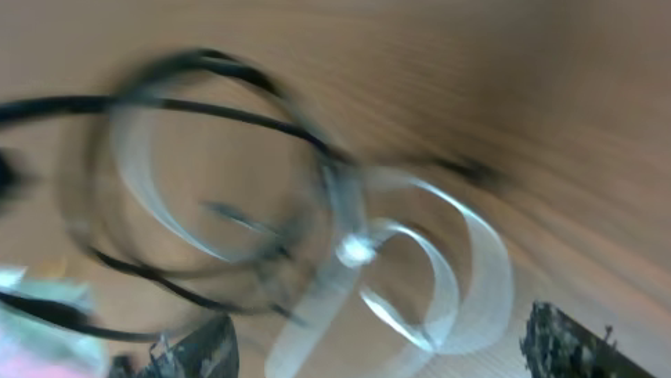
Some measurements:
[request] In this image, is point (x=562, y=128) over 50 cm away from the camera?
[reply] no
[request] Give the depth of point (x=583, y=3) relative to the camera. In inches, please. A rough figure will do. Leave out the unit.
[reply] 10
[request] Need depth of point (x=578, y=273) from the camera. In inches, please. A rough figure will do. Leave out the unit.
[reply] 9
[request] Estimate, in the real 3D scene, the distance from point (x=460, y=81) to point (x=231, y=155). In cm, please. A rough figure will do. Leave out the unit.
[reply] 34
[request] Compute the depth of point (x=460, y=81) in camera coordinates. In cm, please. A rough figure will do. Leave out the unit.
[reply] 33
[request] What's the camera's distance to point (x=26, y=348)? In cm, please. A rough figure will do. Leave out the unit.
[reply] 98
